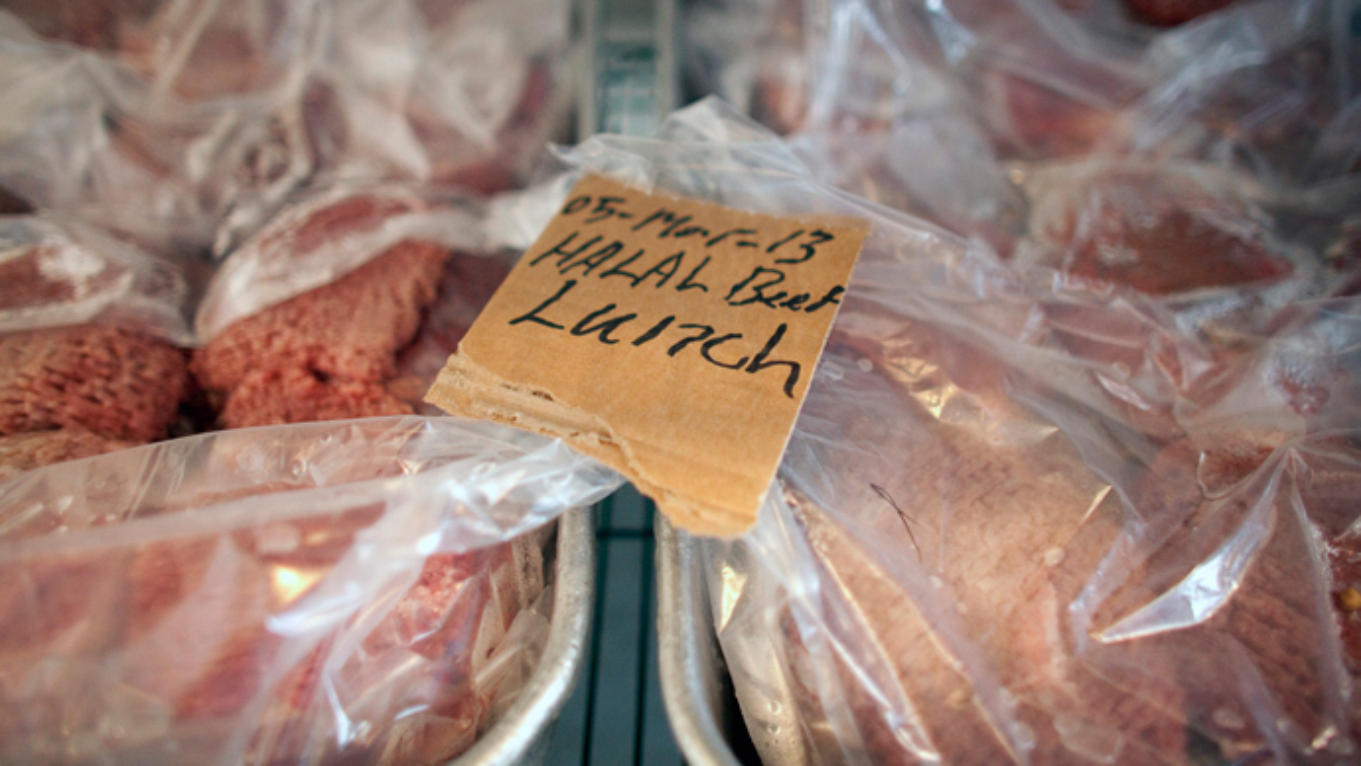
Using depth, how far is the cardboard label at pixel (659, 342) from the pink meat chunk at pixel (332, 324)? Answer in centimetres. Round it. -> 12 centimetres
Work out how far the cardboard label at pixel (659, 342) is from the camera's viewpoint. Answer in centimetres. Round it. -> 25 centimetres
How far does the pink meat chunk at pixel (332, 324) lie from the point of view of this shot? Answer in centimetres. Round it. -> 29 centimetres
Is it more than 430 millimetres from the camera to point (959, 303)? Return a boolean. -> False
